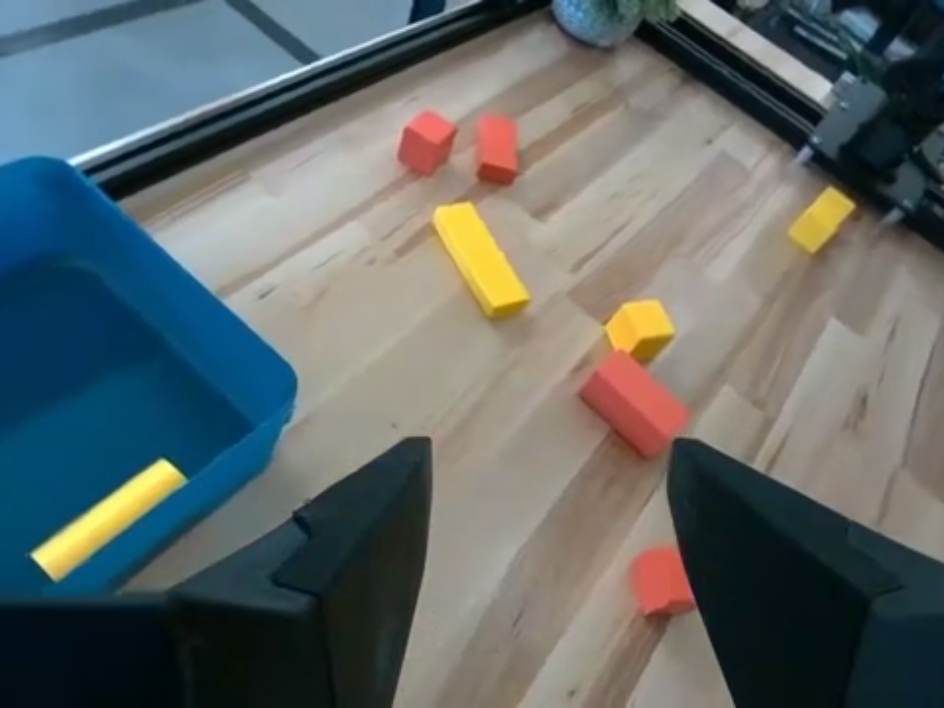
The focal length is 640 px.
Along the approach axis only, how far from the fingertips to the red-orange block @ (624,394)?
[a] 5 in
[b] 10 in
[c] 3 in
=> b
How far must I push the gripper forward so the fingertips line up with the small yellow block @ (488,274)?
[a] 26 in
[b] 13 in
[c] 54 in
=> b
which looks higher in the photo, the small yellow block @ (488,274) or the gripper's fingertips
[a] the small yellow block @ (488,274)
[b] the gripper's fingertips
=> a
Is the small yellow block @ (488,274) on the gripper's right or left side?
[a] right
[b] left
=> b
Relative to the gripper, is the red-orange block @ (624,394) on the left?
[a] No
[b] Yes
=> a
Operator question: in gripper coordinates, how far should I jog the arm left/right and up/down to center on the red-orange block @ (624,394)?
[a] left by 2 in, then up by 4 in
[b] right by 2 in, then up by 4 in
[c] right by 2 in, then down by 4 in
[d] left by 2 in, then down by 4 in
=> c
